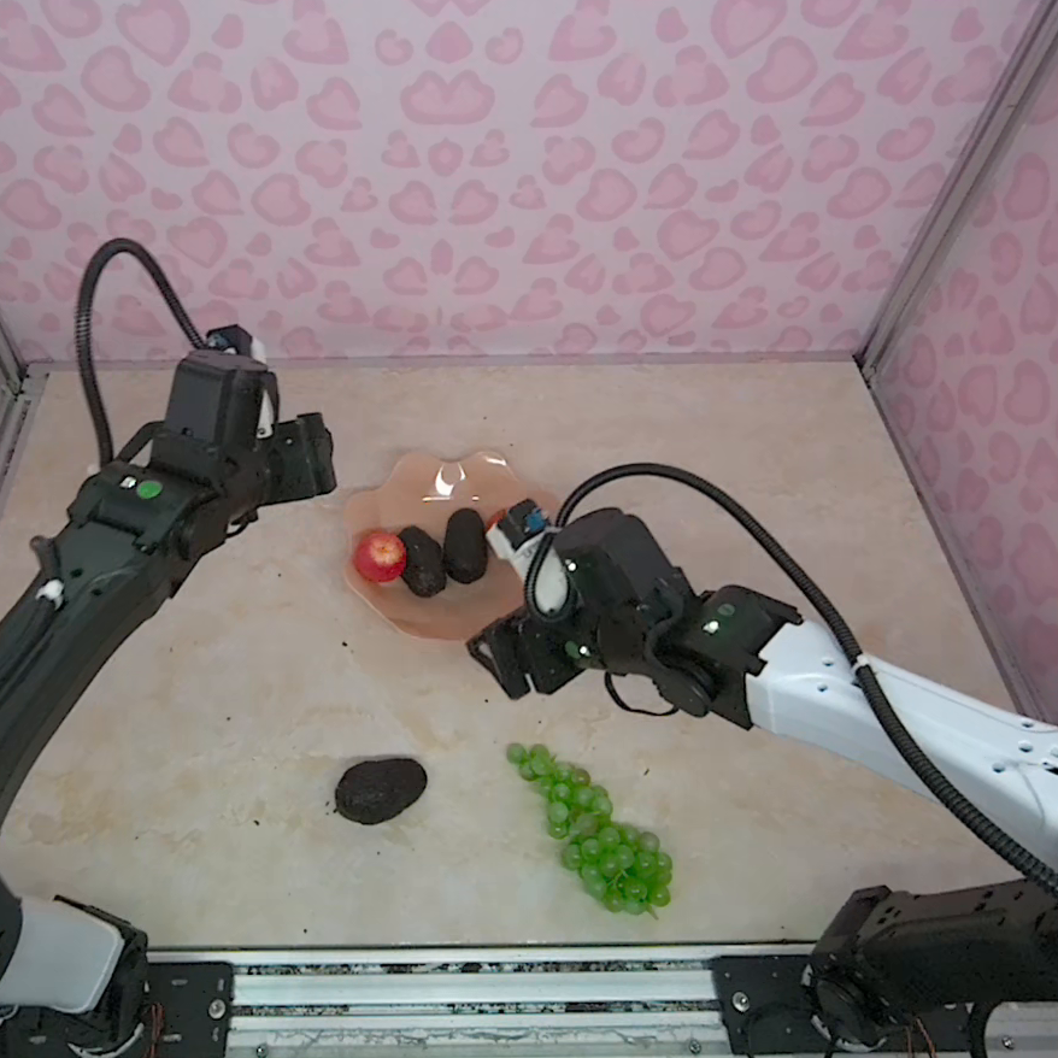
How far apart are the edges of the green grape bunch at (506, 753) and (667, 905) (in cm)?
18.7
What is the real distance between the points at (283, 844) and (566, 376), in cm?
69.0
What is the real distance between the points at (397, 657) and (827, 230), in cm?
73.5
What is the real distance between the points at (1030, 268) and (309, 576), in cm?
85.9
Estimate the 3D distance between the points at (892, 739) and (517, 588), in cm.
53.0
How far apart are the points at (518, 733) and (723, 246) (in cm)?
64.8
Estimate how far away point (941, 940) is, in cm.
56.5
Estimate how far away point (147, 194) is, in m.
1.066
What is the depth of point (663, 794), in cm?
86.3
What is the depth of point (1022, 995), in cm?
52.8
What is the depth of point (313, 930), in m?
0.795
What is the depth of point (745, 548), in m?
0.625
